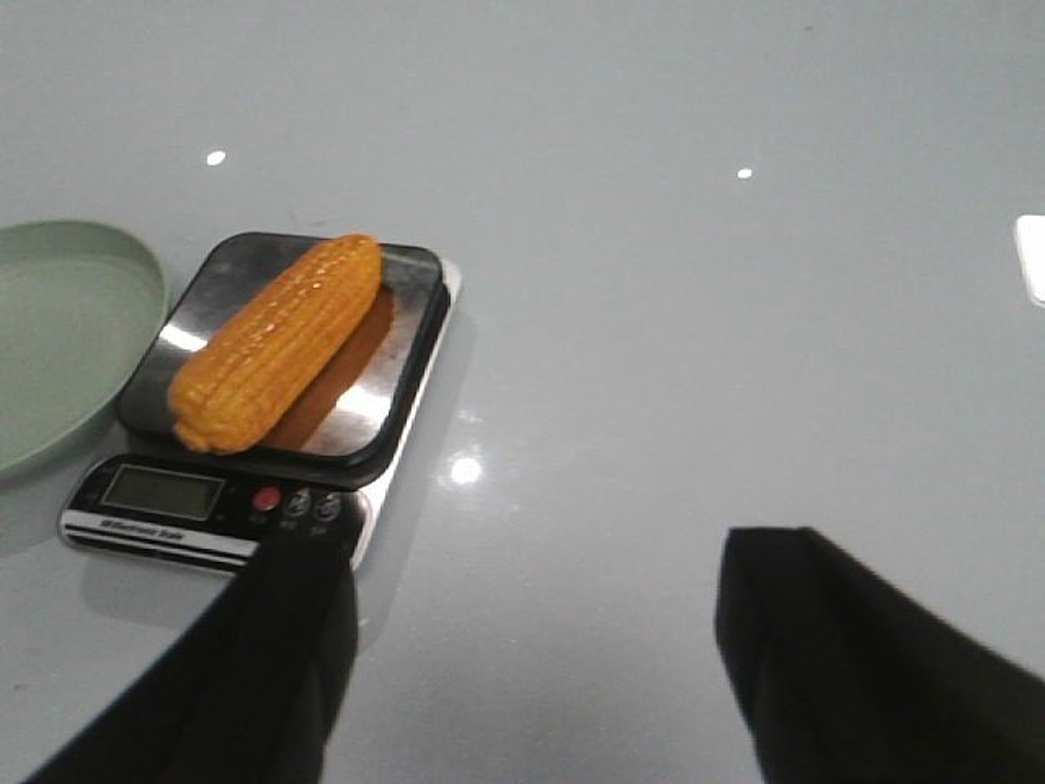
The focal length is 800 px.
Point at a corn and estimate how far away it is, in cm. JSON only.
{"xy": [237, 384], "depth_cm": 34.1}
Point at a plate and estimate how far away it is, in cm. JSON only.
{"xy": [85, 294], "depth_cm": 48.4}
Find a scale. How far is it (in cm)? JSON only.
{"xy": [160, 502], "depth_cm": 36.8}
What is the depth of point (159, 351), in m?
0.407
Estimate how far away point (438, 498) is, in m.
0.382
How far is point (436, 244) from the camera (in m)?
0.497
